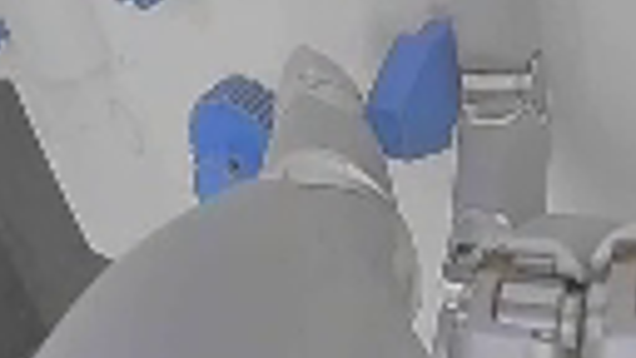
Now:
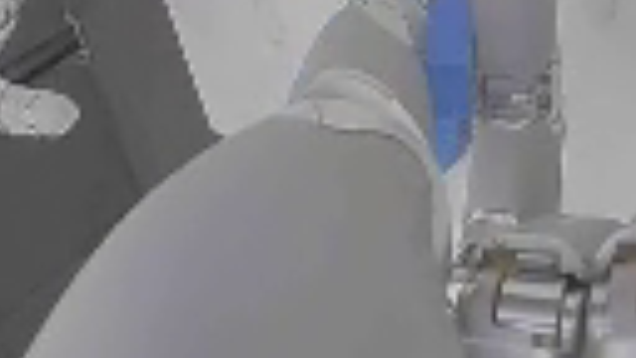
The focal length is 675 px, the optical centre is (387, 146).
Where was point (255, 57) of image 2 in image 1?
[122, 169]
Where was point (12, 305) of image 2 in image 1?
out of view
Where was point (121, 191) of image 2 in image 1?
[19, 315]
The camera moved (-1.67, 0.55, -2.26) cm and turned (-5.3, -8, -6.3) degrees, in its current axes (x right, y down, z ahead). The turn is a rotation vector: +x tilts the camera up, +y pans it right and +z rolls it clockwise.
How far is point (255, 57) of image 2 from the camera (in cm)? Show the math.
Same point in image 1: (122, 169)
Lens distortion: too large to triangulate
Estimated depth: about 35.8 cm
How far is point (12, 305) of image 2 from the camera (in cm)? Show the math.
Same point in image 1: out of view, so can't triangulate
Estimated depth: about 113.5 cm
